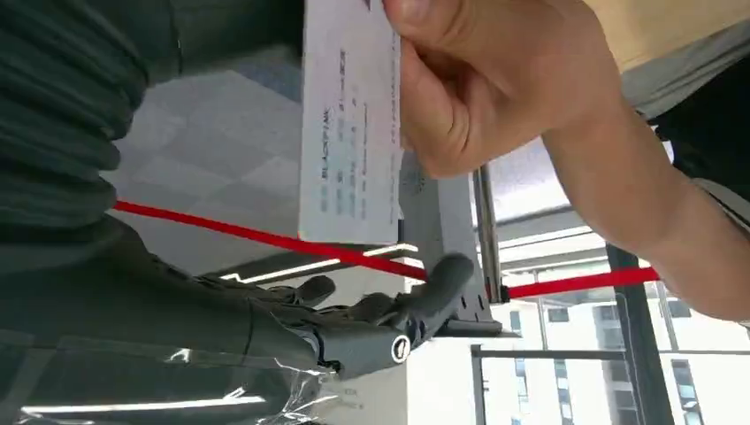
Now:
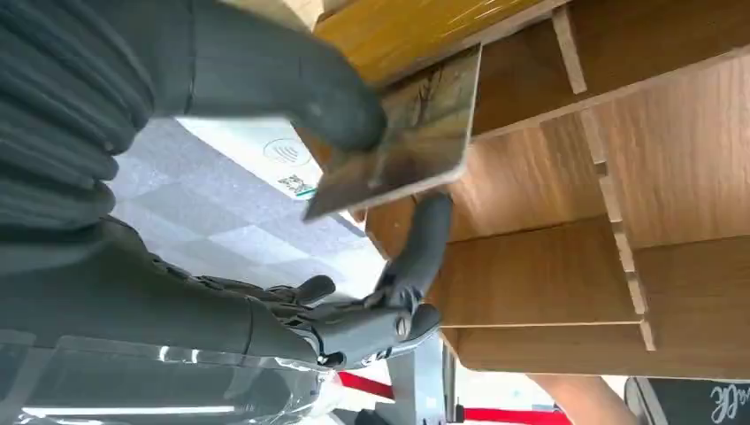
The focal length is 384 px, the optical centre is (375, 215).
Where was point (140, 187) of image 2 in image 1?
[161, 136]
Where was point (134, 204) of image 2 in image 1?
[163, 157]
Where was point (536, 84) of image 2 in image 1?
out of view
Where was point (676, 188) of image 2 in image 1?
out of view
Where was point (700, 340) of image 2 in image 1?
out of view
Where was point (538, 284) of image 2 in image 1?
out of view
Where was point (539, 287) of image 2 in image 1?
out of view
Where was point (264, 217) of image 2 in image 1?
[284, 144]
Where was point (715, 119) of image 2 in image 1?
out of view
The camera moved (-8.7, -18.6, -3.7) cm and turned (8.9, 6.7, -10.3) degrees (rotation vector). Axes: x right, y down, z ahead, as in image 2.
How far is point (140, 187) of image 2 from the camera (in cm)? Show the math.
In image 1: (161, 136)
Lens distortion: small
Without the rotation = (161, 136) rotated by (-8.9, -6.7, 10.3) degrees = (119, 151)
Parallax in y = 151 − 187 = -36 px
Pixels from centre = 151 − 215 = -64 px
Depth = (focal length × move down − pixels from centre × move ahead) ÷ parallax = (384 × (-18.6) − (-64) × (-3.7)) ÷ (-36) = (-7142.4 − 236.8) ÷ (-36) = -7379.2 ÷ (-36) = 205.0 cm
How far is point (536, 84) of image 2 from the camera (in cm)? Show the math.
In image 1: out of view, so can't triangulate
Depth ≈ 12.6 cm
